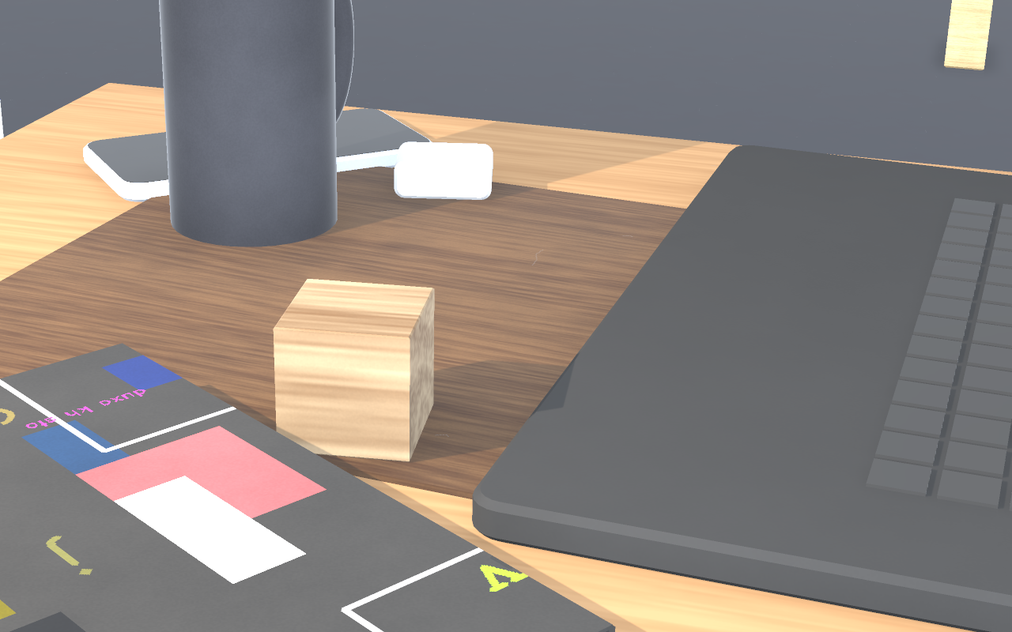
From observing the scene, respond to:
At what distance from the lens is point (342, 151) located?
2.499 feet

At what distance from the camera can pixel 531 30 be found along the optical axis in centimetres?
383.4

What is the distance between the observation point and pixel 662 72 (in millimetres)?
3521

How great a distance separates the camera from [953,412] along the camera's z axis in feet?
1.707

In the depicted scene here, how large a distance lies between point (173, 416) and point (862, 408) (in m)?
0.203

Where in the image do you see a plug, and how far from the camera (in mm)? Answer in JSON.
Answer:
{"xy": [443, 171], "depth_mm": 718}

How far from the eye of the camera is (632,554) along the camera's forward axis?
45.3 centimetres

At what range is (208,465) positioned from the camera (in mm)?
457

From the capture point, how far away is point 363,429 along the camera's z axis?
50.2 cm

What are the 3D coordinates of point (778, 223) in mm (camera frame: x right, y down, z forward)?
(106, -36, 676)

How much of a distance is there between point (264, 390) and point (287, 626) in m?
0.169

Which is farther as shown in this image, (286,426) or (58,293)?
(58,293)

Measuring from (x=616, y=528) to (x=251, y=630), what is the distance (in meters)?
0.110

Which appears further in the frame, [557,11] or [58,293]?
[557,11]

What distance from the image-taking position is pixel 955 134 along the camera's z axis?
3155mm

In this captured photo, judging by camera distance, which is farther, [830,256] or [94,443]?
[830,256]

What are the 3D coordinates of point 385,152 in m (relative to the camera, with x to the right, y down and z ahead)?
(-0.053, -0.072, 0.764)

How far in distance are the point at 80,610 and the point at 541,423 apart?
161 millimetres
